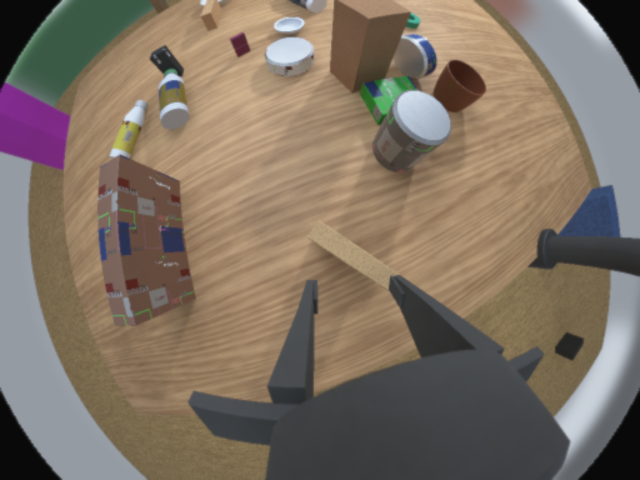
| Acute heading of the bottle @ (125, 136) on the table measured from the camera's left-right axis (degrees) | 76 |
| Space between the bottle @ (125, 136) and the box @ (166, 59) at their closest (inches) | 2.7 |
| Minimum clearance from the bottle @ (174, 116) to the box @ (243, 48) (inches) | 4.5 |
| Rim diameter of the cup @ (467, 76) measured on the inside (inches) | 3.0 |
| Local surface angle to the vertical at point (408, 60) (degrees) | 0 |
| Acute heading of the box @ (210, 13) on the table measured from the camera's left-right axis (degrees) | 80 |
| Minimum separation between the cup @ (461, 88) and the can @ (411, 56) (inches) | 0.5 |
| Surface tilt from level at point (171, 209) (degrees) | 90 |
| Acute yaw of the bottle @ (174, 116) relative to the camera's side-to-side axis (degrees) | 67 |
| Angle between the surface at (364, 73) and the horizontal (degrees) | 90 |
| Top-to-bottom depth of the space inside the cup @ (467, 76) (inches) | 2.7 |
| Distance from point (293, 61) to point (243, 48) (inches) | 5.2 |
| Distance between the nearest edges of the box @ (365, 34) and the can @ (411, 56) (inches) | 1.7 |
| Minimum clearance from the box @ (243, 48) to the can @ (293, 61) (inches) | 2.2 |
